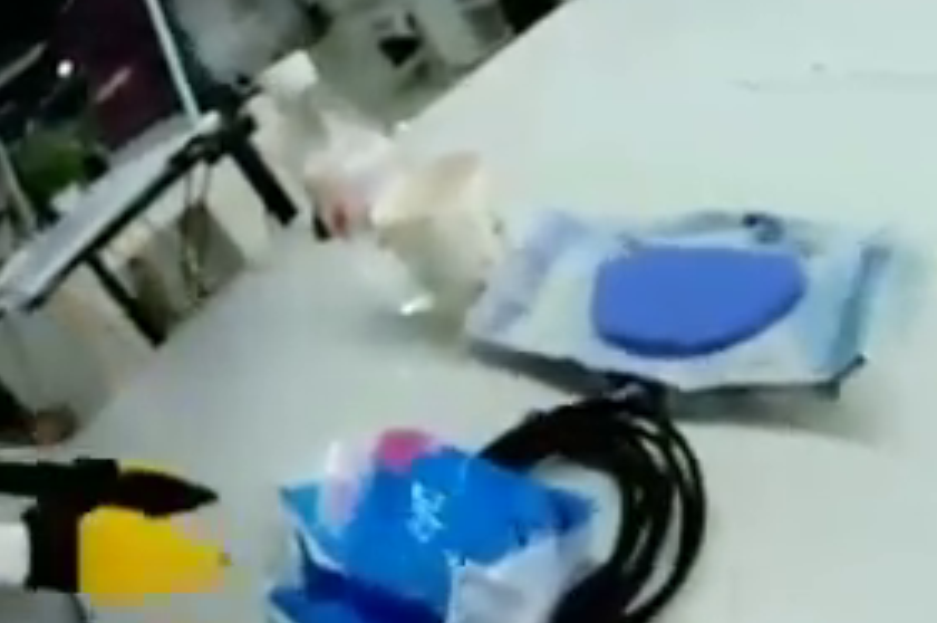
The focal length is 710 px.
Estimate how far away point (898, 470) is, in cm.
20.4
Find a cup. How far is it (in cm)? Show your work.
Location: (436, 226)
Edges: (403, 262), (491, 195)
Size in the image = sqrt((491 - 403)^2 + (262 - 195)^2) = 111 px
True size: about 5.9 cm
Distance from the camera = focal length * true size / size in the image = 710 * 5.9 / 111 = 37.7 cm
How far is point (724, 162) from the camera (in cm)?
40.4
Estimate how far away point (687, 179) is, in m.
0.411
